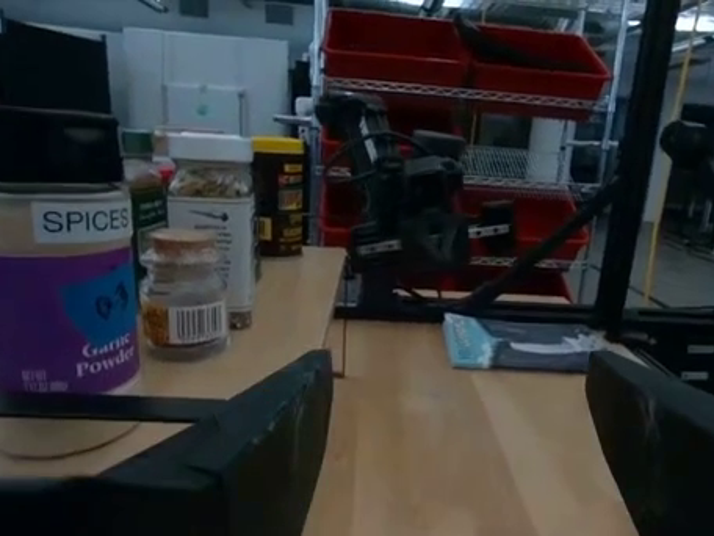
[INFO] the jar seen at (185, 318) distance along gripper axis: 4.9 inches
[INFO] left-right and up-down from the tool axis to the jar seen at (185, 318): Left 4.8 inches, then down 1.6 inches
